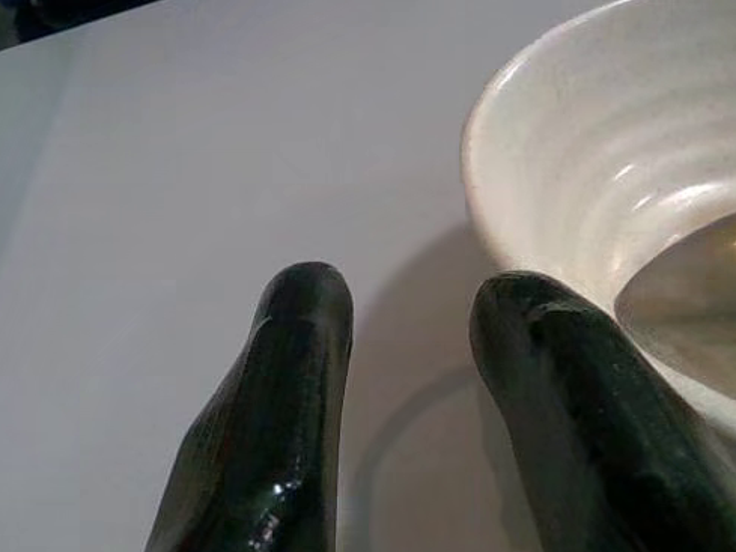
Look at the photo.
Query: Tell me which of the bowl at (672, 122) and the point at (310, 366) sits nearer to the lens.
Result: The point at (310, 366).
Query: Can you tell how far the point at (9, 6) is from the camera? (Unit: millimetres)
Result: ~567 millimetres.
Query: Is the point at (492, 382) less than 40 millimetres away from where the picture was taken?
Result: Nope.
Query: Tell me the distance between the camera and the point at (711, 92). (Unit: millimetres)
Result: ~168 millimetres.
Query: Tell me the distance from the viewpoint to the point at (268, 313). (Unit: millimetres)
Result: ~84 millimetres.
Query: Would you say the point at (718, 155) or the point at (476, 142) is farther from the camera?
Result: The point at (718, 155).
